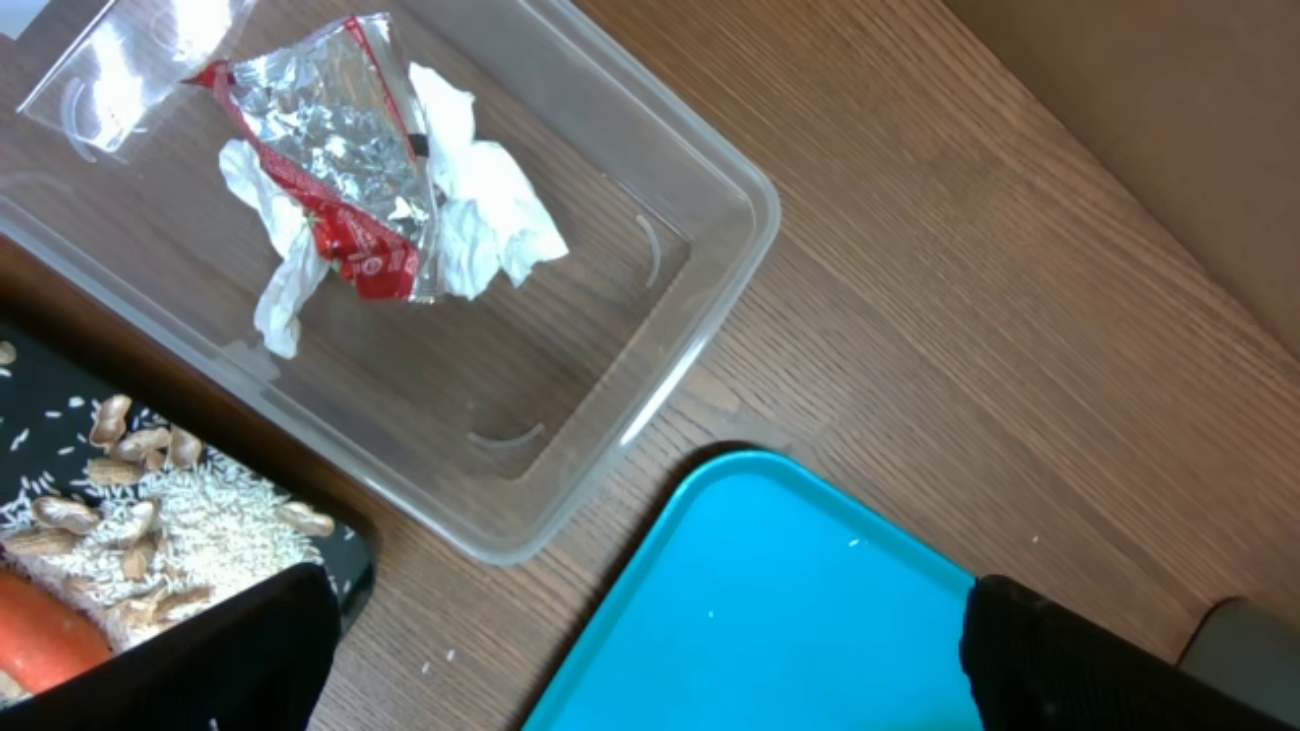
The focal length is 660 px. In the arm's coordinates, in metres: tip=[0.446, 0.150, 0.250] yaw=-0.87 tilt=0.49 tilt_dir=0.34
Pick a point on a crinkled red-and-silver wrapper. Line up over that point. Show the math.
Crinkled red-and-silver wrapper: pixel (317, 100)
Spot straight below the gripper: (560, 431)
Error right in the picture ≈ -0.104 m
Error up in the picture ≈ 0.143 m
Picture right, in the arm's axes = (cos(yaw), sin(yaw)) = (cos(-0.87), sin(-0.87)) = (0.645, -0.764)
Picture up, in the arm's axes = (-sin(yaw), cos(yaw)) = (0.764, 0.645)
Move = error right × picture right + error up × picture up = -0.104 × (0.645, -0.764) + 0.143 × (0.764, 0.645) = (0.042, 0.172) m
New position = tip + move = (0.446, 0.150) + (0.042, 0.172) = (0.488, 0.322) m
Distance to move = √(0.042² + 0.172²) = 0.177 m
Lined up to begin with (within 0.02 m)? 0.177 ≥ 0.02, so no
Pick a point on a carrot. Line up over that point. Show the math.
Carrot: pixel (51, 640)
Spot straight below the gripper: (560, 431)
Error right in the picture ≈ -0.220 m
Error up in the picture ≈ -0.088 m
Picture right, in the arm's axes = (cos(yaw), sin(yaw)) = (cos(-0.87), sin(-0.87)) = (0.645, -0.764)
Picture up, in the arm's axes = (-sin(yaw), cos(yaw)) = (0.764, 0.645)
Move = error right × picture right + error up × picture up = -0.220 × (0.645, -0.764) + (-0.088) × (0.764, 0.645) = (-0.209, 0.111) m
New position = tip + move = (0.446, 0.150) + (-0.209, 0.111) = (0.237, 0.261) m
Distance to move = √((-0.209)² + 0.111²) = 0.237 m
Lined up to begin with (within 0.02 m)? 0.237 ≥ 0.02, so no
